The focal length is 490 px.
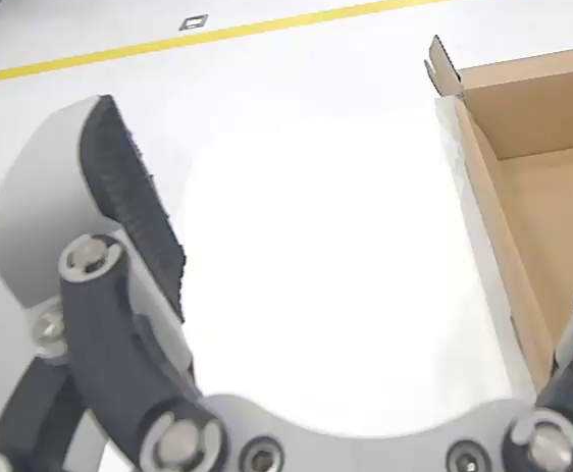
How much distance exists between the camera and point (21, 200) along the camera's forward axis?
0.301ft

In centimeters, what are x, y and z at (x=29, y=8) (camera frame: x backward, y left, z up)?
(-289.8, 155.7, 134.0)

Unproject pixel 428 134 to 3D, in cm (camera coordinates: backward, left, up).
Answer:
(-41.2, -12.4, 8.7)

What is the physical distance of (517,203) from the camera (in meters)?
0.350

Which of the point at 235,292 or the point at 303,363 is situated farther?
the point at 235,292

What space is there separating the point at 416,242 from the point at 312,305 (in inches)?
3.40

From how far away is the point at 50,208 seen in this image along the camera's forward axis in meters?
0.092

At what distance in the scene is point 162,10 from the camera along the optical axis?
2.436m

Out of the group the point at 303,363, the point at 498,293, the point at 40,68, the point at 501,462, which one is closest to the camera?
the point at 501,462

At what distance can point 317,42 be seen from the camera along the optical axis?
186.1cm

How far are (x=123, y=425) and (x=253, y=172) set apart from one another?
38.8cm

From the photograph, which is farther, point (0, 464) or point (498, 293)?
point (498, 293)

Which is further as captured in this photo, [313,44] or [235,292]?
[313,44]

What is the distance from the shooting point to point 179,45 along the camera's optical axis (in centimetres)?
214.4

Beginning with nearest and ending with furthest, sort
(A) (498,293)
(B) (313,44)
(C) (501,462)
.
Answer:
(C) (501,462), (A) (498,293), (B) (313,44)

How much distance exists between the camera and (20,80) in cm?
231.7

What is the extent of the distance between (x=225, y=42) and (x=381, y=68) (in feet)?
2.509

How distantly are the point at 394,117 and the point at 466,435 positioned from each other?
405 mm

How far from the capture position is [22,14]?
285.7cm

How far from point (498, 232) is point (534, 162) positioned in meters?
0.138

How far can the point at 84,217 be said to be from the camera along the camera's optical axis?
93 millimetres

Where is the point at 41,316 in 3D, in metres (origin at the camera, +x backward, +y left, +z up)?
(-0.093, 0.041, -0.013)

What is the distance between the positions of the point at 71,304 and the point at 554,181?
0.360 m
